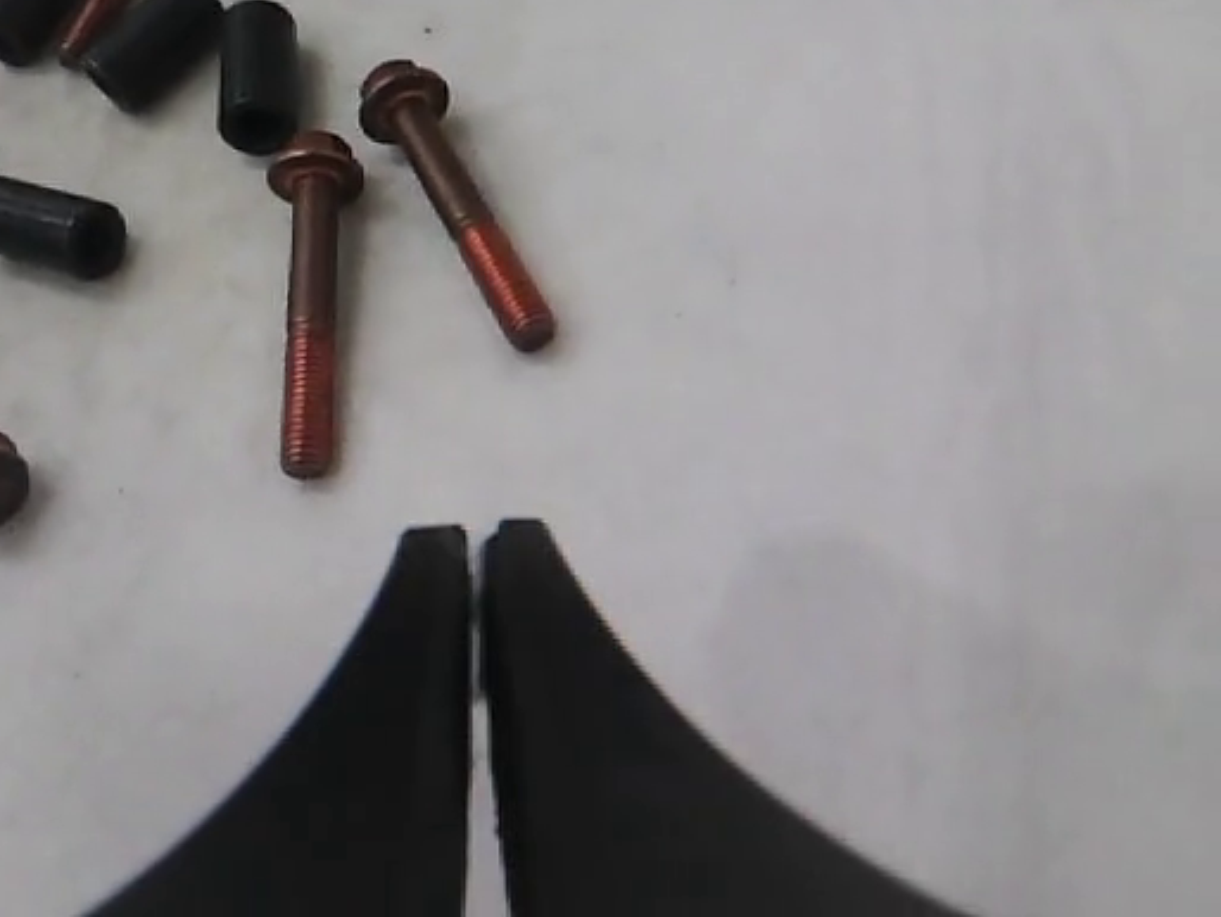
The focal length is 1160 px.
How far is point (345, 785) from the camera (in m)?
0.08
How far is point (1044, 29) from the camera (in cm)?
24.6
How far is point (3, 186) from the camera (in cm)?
25.8
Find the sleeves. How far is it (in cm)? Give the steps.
Pixel: (41, 224)
Endpoints: (32, 263), (52, 187)
Apparent size = √((52 − 32)² + (263 − 187)²) = 79 px
True size ≈ 1.7 cm
Depth = focal length × true size / apparent size = 1160 × 1.7 / 79 = 25.0 cm
